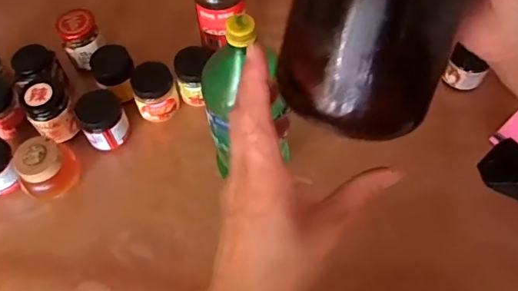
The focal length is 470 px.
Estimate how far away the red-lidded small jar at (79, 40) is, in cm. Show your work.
Edge pixels: (67, 11), (89, 71)
True size ~ 11.1 cm
Size in pixels = sqrt((89 - 67)**2 + (71 - 11)**2) = 64 px
Depth = focal length * true size / size in pixels = 470 * 11.1 / 64 = 81.5 cm
